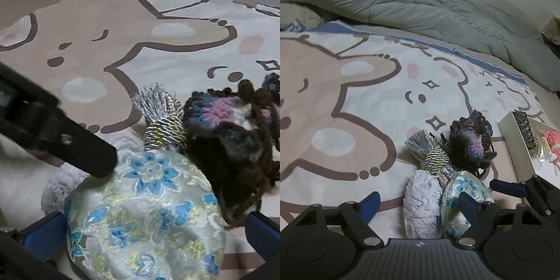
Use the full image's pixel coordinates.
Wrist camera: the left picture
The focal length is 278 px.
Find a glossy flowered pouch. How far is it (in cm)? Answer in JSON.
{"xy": [149, 222], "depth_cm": 12.5}
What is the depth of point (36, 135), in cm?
9.3
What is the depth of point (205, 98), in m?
0.173
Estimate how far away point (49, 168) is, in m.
0.224
